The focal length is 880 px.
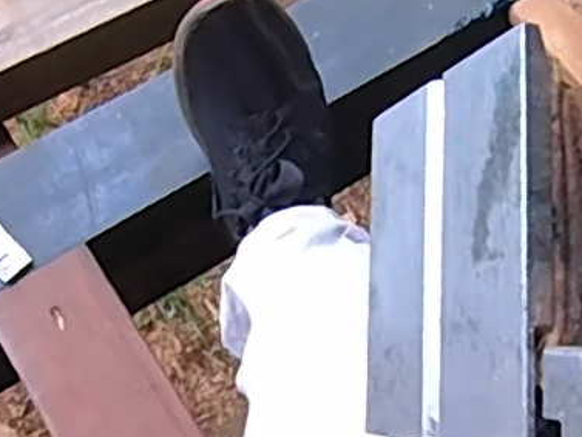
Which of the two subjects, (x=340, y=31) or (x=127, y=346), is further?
(x=340, y=31)

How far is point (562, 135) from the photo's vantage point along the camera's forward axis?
0.186 m

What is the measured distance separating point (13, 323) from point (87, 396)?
8.1 centimetres

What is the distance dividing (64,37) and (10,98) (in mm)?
86

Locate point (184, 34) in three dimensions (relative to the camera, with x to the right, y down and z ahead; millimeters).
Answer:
(-73, -126, 608)

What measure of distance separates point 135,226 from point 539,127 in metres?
0.724

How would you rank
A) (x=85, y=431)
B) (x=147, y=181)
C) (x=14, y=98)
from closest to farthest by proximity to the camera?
(x=85, y=431) < (x=147, y=181) < (x=14, y=98)

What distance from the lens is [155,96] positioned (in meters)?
0.731

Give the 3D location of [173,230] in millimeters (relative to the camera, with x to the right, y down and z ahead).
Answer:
(-119, 13, 890)

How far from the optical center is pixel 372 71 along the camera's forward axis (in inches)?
29.56

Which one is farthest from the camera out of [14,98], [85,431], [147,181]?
[14,98]

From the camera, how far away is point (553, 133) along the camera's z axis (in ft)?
0.606

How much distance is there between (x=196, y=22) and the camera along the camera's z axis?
59.9cm

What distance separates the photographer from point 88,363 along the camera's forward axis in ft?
2.082

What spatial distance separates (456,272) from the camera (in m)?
0.201

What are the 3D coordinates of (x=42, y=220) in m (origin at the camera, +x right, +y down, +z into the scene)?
(-0.192, 0.001, 0.676)

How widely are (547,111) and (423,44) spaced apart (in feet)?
1.978

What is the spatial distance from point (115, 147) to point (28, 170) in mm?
70

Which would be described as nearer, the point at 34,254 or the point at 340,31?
the point at 34,254

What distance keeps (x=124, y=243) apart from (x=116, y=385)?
0.858 feet

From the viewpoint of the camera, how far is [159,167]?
0.702 metres

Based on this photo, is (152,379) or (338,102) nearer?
(152,379)

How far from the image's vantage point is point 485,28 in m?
0.772
